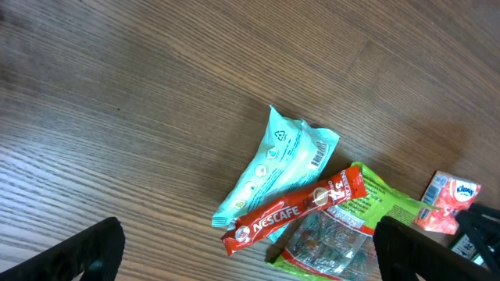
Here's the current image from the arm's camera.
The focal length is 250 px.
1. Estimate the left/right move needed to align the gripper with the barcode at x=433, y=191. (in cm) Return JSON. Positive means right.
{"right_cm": 23.7}
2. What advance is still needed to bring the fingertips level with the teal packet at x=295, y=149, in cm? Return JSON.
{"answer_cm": 13.0}
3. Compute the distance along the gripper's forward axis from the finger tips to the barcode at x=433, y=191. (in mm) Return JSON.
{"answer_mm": 192}
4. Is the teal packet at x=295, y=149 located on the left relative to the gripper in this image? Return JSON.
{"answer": false}
